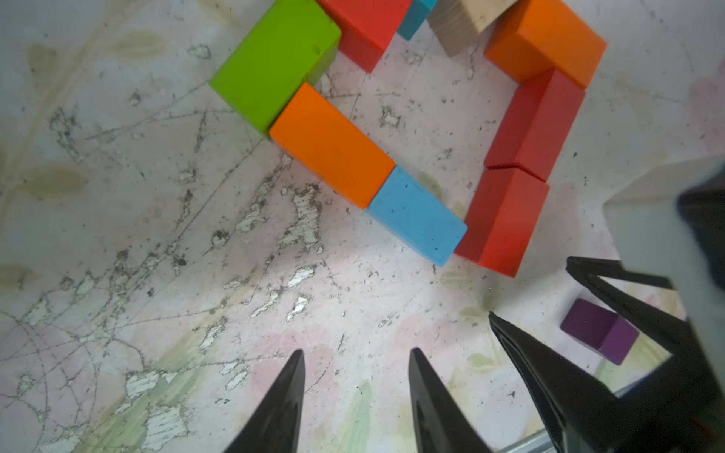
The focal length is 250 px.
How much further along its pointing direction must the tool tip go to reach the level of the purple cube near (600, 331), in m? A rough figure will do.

0.07 m along the approach axis.

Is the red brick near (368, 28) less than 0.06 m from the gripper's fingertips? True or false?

false

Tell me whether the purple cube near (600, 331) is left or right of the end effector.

Pretty sure it's right.

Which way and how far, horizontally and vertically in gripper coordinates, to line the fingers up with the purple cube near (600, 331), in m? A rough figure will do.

The gripper should go 0.18 m right and 0.07 m down.

